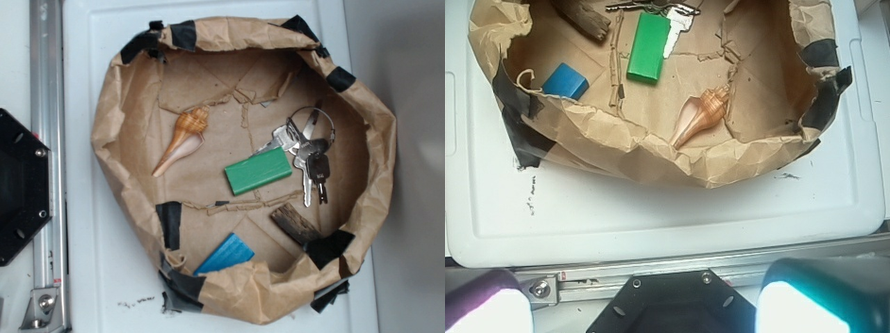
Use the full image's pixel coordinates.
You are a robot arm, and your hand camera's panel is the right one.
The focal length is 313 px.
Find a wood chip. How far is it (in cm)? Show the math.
Pixel: (581, 15)
Edges: (571, 25), (586, 4)
Apparent size = √((586 − 571)² + (25 − 4)²) = 26 px
Real size ≈ 2.5 cm
Distance from the camera = focal length × real size ÷ apparent size = 313 × 2.5 ÷ 26 = 30.1 cm
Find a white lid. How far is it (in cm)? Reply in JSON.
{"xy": [660, 210], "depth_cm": 28.7}
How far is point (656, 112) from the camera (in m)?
0.299
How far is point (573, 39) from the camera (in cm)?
30.4
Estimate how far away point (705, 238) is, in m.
0.284
